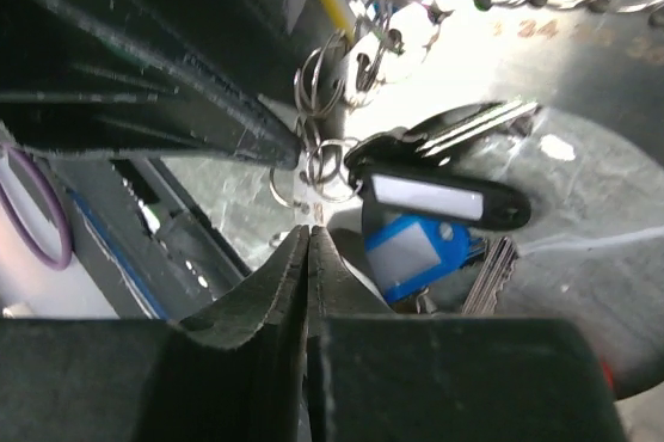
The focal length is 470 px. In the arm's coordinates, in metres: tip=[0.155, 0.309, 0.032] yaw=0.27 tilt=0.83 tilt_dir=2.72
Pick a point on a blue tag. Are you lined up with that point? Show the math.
Blue tag: pixel (412, 252)
Going straight down, the gripper lands at: (325, 226)
Gap right in the picture ~ 0.027 m
Gap up in the picture ~ -0.003 m
Picture right, in the arm's axes = (cos(yaw), sin(yaw)) = (cos(0.27), sin(0.27)) = (0.964, 0.267)
Picture up, in the arm's axes = (-sin(yaw), cos(yaw)) = (-0.267, 0.964)
Move = gap right * picture right + gap up * picture up = 0.027 * (0.964, 0.267) + (-0.003) * (-0.267, 0.964) = (0.027, 0.004) m
Target = tip + move = (0.155, 0.309) + (0.027, 0.004) = (0.182, 0.313) m
Distance to move = sqrt(0.027**2 + 0.004**2) = 0.027 m
Lined up (within 0.02 m)? 0.027 >= 0.02, so no
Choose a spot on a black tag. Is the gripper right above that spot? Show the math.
Black tag: pixel (442, 201)
Going straight down, the gripper lands at: (325, 226)
Gap right in the picture ~ 0.039 m
Gap up in the picture ~ 0.021 m
Picture right, in the arm's axes = (cos(yaw), sin(yaw)) = (cos(0.27), sin(0.27)) = (0.964, 0.267)
Picture up, in the arm's axes = (-sin(yaw), cos(yaw)) = (-0.267, 0.964)
Move = gap right * picture right + gap up * picture up = 0.039 * (0.964, 0.267) + 0.021 * (-0.267, 0.964) = (0.032, 0.031) m
Target = tip + move = (0.155, 0.309) + (0.032, 0.031) = (0.187, 0.340) m
Distance to move = sqrt(0.032**2 + 0.031**2) = 0.045 m
Lined up (within 0.02 m)? 0.045 >= 0.02, so no
